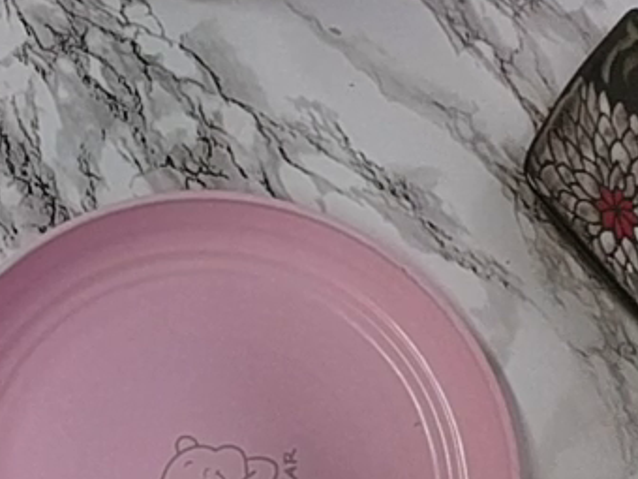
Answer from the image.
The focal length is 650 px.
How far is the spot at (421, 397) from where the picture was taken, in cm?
22.6 centimetres

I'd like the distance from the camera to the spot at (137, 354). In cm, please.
21.1 centimetres

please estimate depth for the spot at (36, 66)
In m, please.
0.254 metres

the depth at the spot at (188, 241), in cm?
22.3 centimetres

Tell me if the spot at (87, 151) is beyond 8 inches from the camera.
yes

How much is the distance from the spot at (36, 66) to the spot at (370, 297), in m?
0.171 metres

